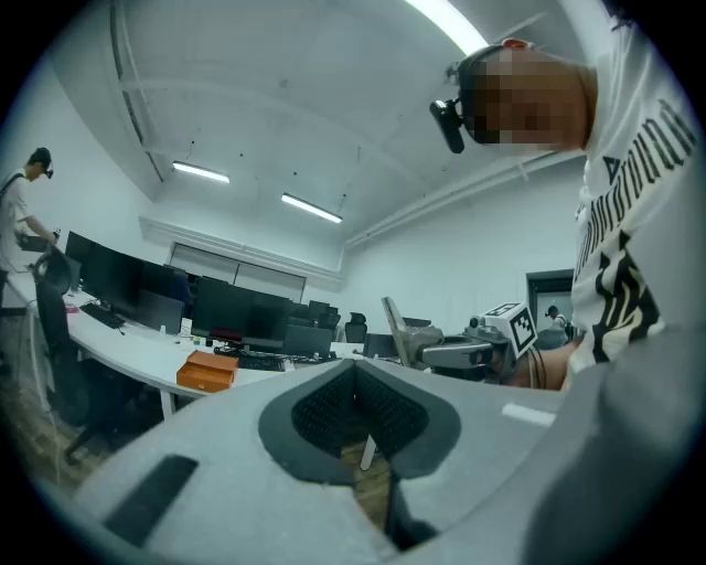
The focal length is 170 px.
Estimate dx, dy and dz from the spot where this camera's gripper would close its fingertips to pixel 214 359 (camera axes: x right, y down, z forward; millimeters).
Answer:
(-741, 363, 571)

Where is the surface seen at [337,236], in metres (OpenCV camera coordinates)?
(-0.466, -1.232, 4.574)

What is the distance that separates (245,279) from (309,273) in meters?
1.670

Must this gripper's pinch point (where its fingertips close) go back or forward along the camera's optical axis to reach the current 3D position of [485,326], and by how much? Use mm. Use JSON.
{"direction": "forward", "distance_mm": 118}

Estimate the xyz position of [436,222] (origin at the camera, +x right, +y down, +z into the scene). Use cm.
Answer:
(136.4, -96.2, 250.8)

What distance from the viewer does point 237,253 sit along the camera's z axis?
3.400 meters

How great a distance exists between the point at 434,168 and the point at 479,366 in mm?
2887

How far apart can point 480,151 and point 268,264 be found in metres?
4.580

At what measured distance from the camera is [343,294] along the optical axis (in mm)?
4381

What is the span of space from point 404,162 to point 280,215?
3.117m

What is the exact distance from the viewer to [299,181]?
3.007m

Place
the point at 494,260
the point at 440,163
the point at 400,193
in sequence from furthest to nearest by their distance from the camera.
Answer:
the point at 400,193 > the point at 440,163 > the point at 494,260

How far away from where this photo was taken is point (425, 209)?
241.7 centimetres

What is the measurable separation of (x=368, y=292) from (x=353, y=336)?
1251mm

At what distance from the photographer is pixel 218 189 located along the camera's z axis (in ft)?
10.361

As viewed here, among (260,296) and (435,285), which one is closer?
(260,296)

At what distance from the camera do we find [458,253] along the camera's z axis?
6.830 feet

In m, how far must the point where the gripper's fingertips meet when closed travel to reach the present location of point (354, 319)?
2.496

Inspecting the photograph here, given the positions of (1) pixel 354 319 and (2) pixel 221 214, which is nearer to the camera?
(1) pixel 354 319

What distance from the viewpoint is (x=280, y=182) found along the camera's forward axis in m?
3.024

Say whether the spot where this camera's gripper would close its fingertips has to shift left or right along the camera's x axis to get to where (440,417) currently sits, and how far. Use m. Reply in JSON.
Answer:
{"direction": "right", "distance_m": 0.024}

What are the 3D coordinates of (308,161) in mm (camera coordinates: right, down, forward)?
(-794, -2090, 2513)

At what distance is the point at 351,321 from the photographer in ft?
8.154

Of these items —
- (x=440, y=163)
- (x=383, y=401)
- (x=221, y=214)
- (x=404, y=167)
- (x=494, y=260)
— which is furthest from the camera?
(x=221, y=214)

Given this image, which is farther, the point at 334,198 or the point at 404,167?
the point at 334,198

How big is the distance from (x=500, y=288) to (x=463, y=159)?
1838 millimetres

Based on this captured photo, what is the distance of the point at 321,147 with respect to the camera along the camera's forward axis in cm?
220.2
